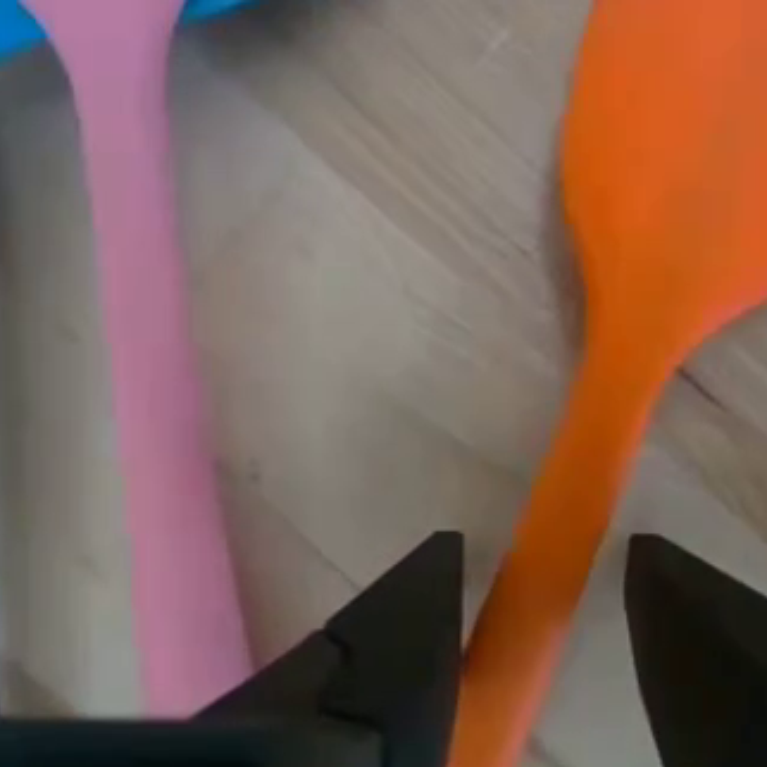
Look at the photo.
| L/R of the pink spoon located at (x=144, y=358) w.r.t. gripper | left |
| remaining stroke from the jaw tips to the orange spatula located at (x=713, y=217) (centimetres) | 0.7 |
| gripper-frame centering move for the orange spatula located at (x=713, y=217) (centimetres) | right by 2.0, then up by 4.6 |
